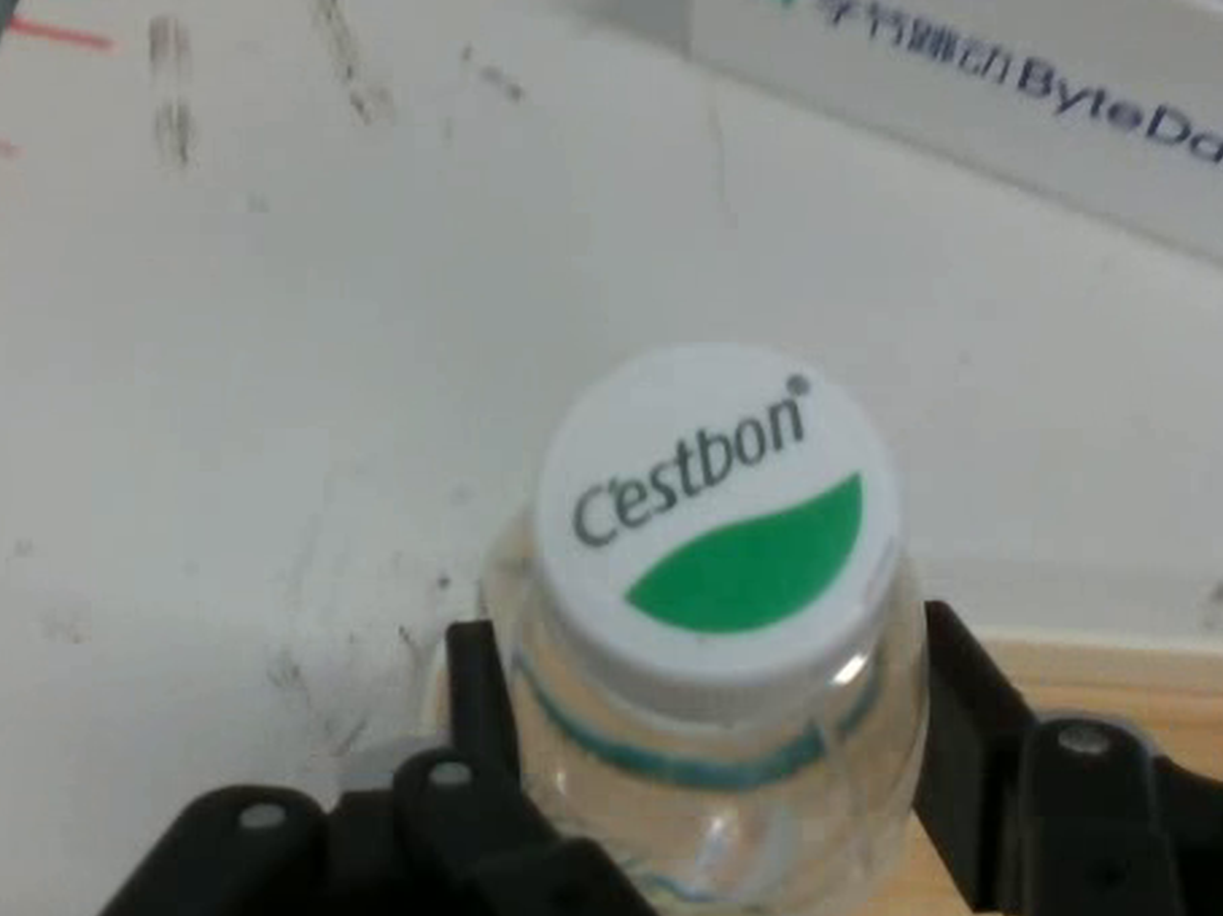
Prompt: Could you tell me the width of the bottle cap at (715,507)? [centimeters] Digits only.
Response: 3.4

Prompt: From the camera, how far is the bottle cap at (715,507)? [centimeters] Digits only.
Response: 15.5

